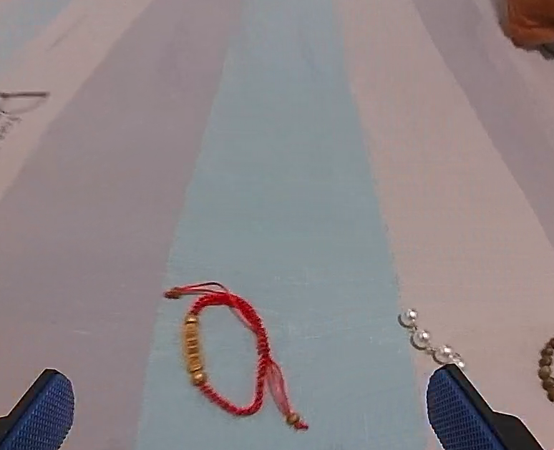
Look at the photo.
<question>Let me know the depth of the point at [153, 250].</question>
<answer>11 inches</answer>
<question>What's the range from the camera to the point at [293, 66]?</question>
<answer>19 inches</answer>
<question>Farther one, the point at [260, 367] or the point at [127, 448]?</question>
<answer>The point at [260, 367]</answer>
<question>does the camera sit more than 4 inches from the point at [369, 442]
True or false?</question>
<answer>True</answer>
